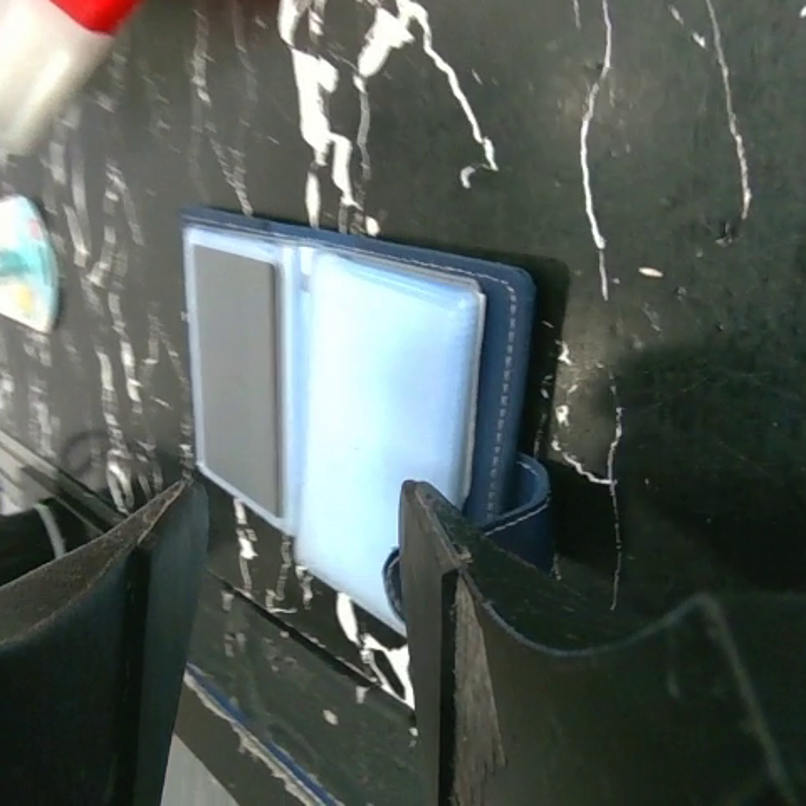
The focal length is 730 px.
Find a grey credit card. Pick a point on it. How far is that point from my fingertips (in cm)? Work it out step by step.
Where the fingertips would meet: pixel (296, 497), depth ≈ 14.9 cm
Grey credit card: pixel (232, 281), depth ≈ 23.6 cm
Forward = object depth - fingertip depth = 23.6 - 14.9 = 8.7 cm
Right of the fingertips ≈ -2.5 cm
Down from the fingertips ≈ -6.0 cm
Total distance = √(forward² + right² + down²) = √(8.7² + (-2.5)² + (-6.0)²) = 10.9 cm
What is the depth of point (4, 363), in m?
0.549
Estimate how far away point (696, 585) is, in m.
0.142
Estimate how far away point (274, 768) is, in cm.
31.1
